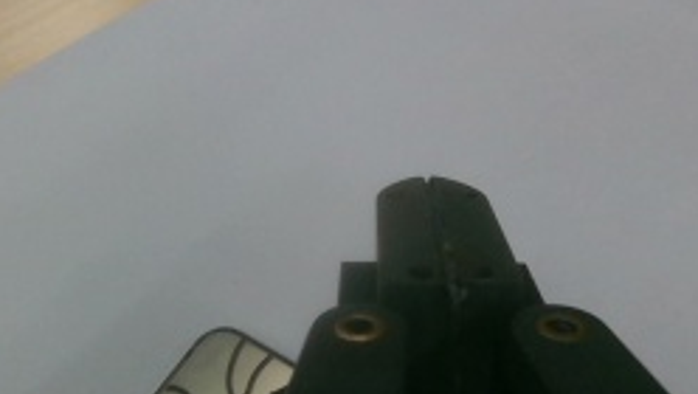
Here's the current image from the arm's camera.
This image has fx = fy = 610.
Input: What distance separates the plate located at (x=218, y=372) from the camera, in centimeters?
Output: 17.0 centimeters
Input: Could you estimate how far the spot at pixel (x=142, y=80) is from the camera, in centimeters?
Output: 25.0 centimeters
Input: the spot at pixel (x=173, y=265) vs the spot at pixel (x=240, y=125), which is further away
Output: the spot at pixel (x=240, y=125)
Input: Depth estimate for the spot at pixel (x=665, y=333), please. Give it in centimeters.
Output: 19.0 centimeters
Input: For the log: distance between the spot at pixel (x=173, y=265) and the plate located at (x=218, y=372), in centimeters?
Output: 4.7 centimeters
Input: Where along the depth axis is the spot at pixel (x=558, y=350), counting from the camera, in centimeters?
Output: 6.9 centimeters
Input: How far off is the spot at pixel (x=18, y=94) from whoever took this picture, in centimeters?
Output: 24.5 centimeters
